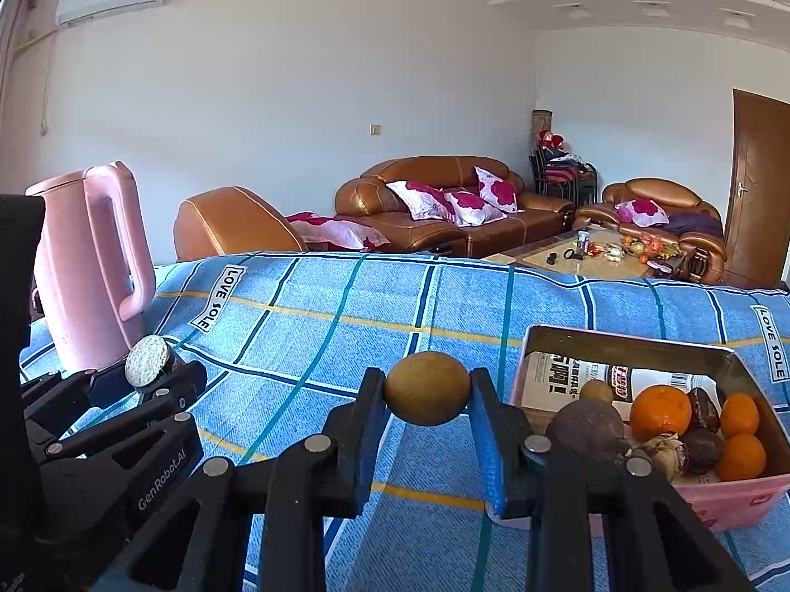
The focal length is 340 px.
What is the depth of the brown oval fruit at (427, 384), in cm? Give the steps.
Actual size: about 2.5 cm
Edges: (427, 351), (427, 426)
Size in the image = 426 - 351 = 75 px
Depth = focal length * actual size / size in the image = 340 * 2.5 / 75 = 11.3 cm
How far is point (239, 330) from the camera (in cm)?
32.0
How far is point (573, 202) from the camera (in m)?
3.299
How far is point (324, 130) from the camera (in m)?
2.268
